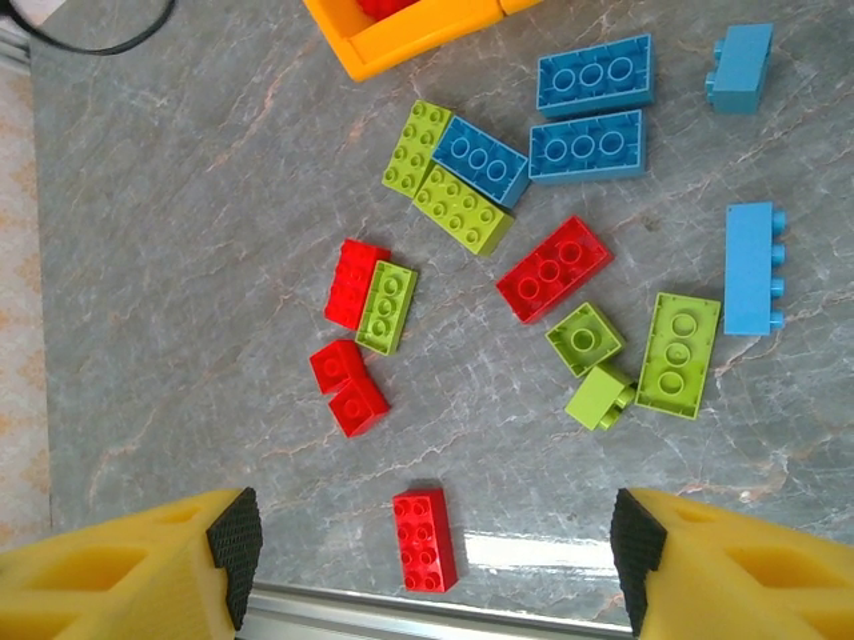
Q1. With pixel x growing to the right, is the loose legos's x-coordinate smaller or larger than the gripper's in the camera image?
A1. larger

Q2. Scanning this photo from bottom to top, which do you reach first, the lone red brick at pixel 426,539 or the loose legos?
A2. the lone red brick

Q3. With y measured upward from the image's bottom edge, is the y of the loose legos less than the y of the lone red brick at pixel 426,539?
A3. no

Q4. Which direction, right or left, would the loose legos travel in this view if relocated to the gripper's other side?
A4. left

